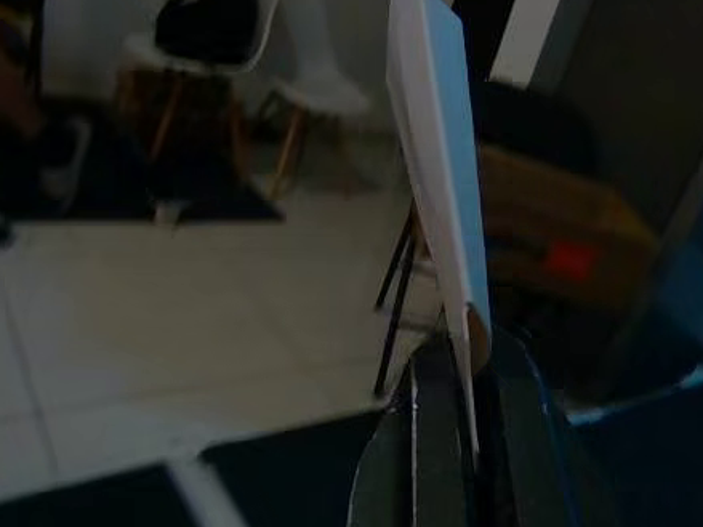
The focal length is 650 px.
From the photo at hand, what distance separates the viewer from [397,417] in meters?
0.081

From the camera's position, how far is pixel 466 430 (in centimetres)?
8.1

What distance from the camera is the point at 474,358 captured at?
0.271ft

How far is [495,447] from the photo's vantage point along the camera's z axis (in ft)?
0.248

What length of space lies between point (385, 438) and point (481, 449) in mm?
12

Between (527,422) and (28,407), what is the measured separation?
1.285 meters

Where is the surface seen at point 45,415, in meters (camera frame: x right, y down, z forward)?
(-0.529, 0.265, 1.192)

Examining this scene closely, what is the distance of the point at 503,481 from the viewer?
0.231ft

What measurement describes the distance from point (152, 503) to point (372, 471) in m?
1.110

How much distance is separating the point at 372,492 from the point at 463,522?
1.2 centimetres

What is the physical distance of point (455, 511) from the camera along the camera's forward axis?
0.222 ft

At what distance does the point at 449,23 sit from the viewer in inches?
3.69

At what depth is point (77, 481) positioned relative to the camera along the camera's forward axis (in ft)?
3.557

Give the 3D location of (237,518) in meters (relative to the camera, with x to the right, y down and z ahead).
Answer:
(-0.181, 0.411, 1.081)

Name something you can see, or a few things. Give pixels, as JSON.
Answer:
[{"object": "white strip", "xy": [439, 149]}]
